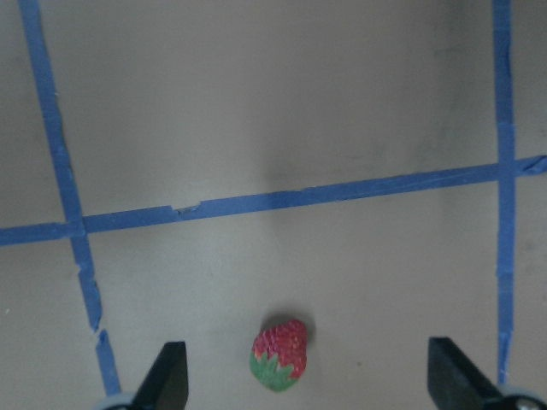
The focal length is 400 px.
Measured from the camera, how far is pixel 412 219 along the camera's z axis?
0.745 feet

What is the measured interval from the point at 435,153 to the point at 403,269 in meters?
0.069

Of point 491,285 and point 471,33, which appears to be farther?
point 491,285

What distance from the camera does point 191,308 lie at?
0.233 metres

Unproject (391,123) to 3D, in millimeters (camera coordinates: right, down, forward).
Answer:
(63, -45, 215)

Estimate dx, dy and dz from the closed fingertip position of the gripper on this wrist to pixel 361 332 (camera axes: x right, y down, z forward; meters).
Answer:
(0.040, 0.019, 0.080)

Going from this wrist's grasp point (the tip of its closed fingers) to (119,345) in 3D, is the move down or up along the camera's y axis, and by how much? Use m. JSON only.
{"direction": "down", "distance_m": 0.025}

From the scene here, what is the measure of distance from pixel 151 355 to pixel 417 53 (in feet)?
0.750

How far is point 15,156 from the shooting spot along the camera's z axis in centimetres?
21.1

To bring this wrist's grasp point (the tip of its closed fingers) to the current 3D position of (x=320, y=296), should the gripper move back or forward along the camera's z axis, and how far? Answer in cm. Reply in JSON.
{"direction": "forward", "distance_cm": 7.5}

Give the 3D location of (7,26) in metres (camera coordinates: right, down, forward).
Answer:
(-0.135, -0.091, 0.198)

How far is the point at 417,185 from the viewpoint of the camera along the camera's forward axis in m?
0.223

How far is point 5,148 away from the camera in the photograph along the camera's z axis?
0.210 metres

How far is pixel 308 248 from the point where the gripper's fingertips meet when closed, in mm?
76

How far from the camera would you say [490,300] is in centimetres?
23.9

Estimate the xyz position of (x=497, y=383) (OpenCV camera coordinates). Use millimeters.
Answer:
(142, 113, 251)

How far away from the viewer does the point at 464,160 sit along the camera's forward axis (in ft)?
0.725

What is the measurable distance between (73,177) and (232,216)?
0.088 meters

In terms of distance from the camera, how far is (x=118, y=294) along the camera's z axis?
0.753 ft

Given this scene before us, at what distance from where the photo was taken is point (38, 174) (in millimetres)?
214

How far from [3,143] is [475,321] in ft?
0.945

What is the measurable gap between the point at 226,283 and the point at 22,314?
0.120m

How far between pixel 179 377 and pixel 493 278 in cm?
19.2

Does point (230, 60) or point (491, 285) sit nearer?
point (230, 60)
